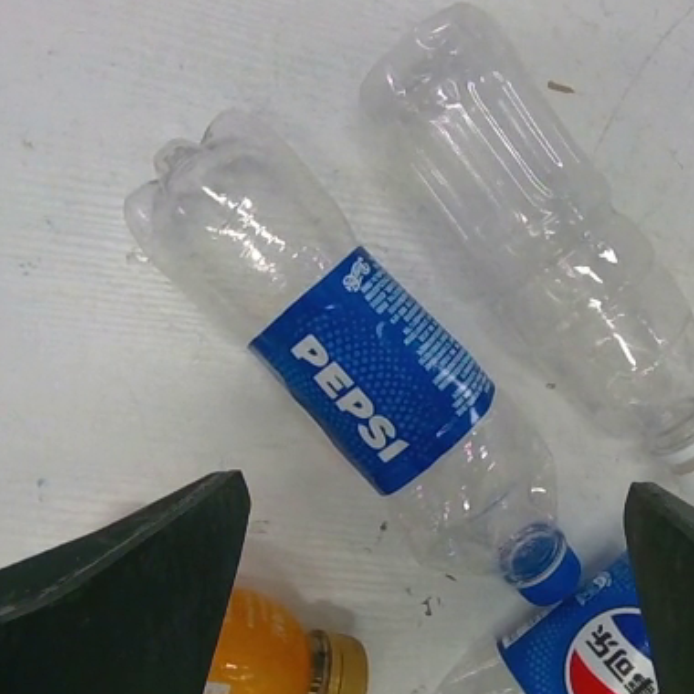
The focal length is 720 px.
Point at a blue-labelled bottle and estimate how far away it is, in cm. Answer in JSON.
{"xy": [234, 221], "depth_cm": 23.9}
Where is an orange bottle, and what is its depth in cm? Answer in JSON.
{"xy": [280, 678], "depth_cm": 26.0}
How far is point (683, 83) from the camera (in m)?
0.329
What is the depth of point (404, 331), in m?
0.254
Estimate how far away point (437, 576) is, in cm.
32.3
